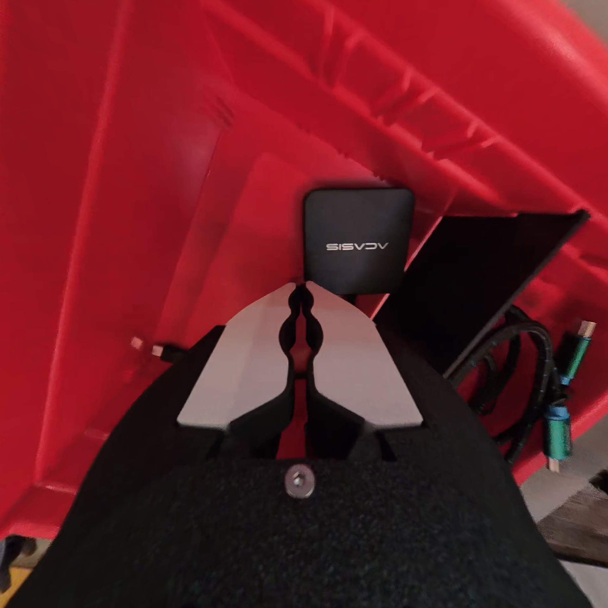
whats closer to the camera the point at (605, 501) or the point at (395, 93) the point at (395, 93)
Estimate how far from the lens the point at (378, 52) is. 6.3 cm
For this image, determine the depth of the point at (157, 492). 4.7 cm
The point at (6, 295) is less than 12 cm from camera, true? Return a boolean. true
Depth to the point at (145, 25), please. 6.7 cm
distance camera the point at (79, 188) 7.2 cm
